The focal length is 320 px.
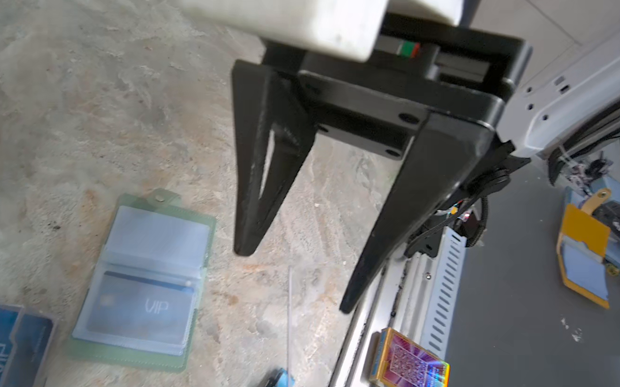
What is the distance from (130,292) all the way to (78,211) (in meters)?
0.10

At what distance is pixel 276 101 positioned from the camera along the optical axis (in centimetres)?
13.6

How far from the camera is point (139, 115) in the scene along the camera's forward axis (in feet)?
1.28

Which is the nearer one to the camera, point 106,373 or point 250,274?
point 106,373

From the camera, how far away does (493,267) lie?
521mm

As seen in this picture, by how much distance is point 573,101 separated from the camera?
34.6 centimetres

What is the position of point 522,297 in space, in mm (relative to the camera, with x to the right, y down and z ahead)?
(340, 159, 518)

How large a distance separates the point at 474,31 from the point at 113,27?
480 mm

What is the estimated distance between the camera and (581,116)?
13.84 inches

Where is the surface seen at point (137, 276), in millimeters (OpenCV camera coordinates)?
(-171, 77, 293)

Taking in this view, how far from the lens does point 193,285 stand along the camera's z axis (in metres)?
0.31

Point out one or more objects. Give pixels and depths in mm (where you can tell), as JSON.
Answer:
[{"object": "clear acrylic stand", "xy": [13, 374]}, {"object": "blue credit card", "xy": [140, 310], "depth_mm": 281}, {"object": "mint-green card holder", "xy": [154, 237], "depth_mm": 319}]

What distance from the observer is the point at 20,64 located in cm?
35.6

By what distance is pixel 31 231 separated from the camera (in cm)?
28.3

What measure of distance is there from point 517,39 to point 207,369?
1.050 feet

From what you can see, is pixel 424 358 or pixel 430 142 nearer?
pixel 430 142

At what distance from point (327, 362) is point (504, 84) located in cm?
31.9

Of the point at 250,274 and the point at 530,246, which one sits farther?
the point at 530,246
